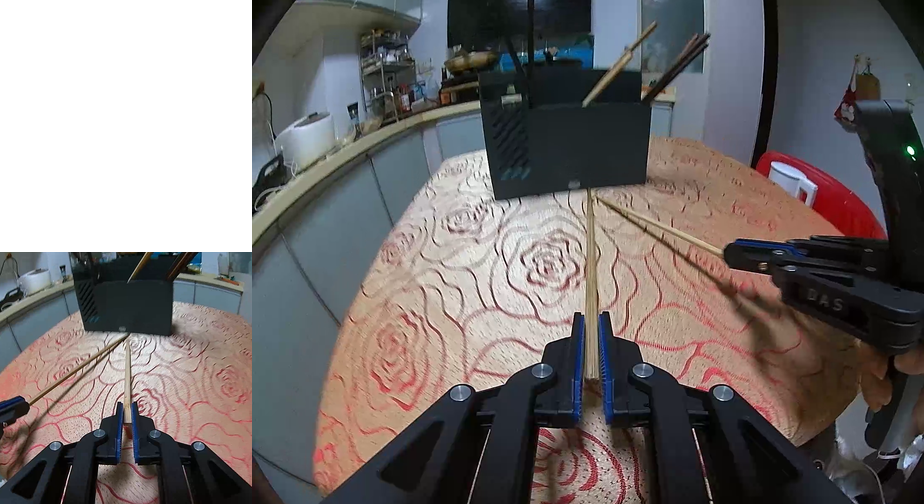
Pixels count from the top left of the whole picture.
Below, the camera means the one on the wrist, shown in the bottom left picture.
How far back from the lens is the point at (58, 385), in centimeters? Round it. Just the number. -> 19
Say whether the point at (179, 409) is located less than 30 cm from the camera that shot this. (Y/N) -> Y
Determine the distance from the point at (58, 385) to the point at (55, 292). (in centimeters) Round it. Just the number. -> 80
